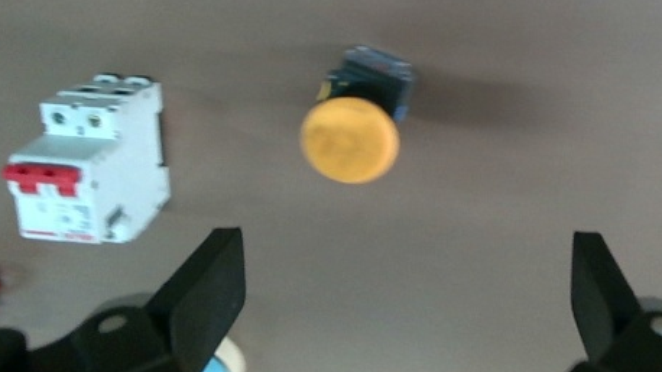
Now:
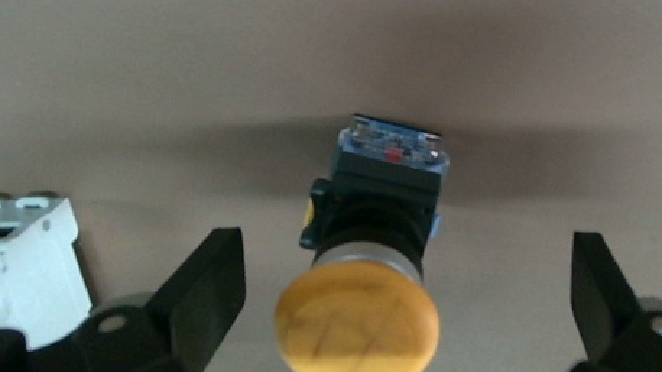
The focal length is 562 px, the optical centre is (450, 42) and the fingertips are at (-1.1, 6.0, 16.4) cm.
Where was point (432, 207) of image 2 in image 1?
[402, 99]
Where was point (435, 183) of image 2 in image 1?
[406, 86]
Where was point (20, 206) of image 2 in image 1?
[128, 82]
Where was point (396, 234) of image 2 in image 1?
[377, 100]
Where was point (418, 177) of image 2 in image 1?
[394, 81]
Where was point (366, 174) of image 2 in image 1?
[360, 73]
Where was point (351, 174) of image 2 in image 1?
[351, 72]
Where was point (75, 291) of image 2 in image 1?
[155, 147]
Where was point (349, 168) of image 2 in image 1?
[349, 68]
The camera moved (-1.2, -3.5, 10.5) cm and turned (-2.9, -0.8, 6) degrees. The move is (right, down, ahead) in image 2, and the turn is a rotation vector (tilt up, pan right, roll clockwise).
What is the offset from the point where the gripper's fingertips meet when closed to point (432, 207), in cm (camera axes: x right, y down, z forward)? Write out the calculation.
In image 1: (402, 99)
Lens distortion: small
With the camera's turn undone = (402, 99) rotated by (2.9, 0.8, -6) degrees = (415, 75)
Shift in y = 75 - 207 = -132 px
Pixels from centre = 75 - 42 = 33 px
Depth = (focal length × move down - pixels from centre × move ahead) / shift = (562 × (-3.5) - 33 × 10.5) / (-132) = (-1967 - 346.5) / (-132) = -2313.5 / (-132) = 17.5 cm
Right of the camera = (x - centre x) × depth / focal length = (432 - 450) × 17.5 / 562 = -0.6 cm
Down from the camera = (y - centre y) × depth / focal length = (207 - 42) × 17.5 / 562 = 5.1 cm
Offset = (right, down, depth) - fingertips = (-0.6, 5.1, 17.5) - (-1.1, 6.0, 16.4) = (0.5, -0.9, 1.1) cm
Would closing now pinch that exact spot? maybe
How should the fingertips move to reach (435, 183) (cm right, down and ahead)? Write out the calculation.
In image 1: (406, 86)
Lens distortion: small
With the camera's turn undone = (406, 86) rotated by (2.9, 0.8, -6) degrees = (417, 61)
Shift in y = 61 - 183 = -122 px
Pixels from centre = 61 - 42 = 19 px
Depth = (focal length × move down - pixels from centre × move ahead) / shift = (562 × (-3.5) - 19 × 10.5) / (-122) = (-1967 - 199.5) / (-122) = -2166.5 / (-122) = 17.8 cm
Right of the camera = (x - centre x) × depth / focal length = (435 - 450) × 17.8 / 562 = -0.5 cm
Down from the camera = (y - centre y) × depth / focal length = (183 - 42) × 17.8 / 562 = 4.5 cm
Offset = (right, down, depth) - fingertips = (-0.5, 4.5, 17.8) - (-1.1, 6.0, 16.4) = (0.6, -1.5, 1.4) cm
Would closing now pinch that exact spot? no
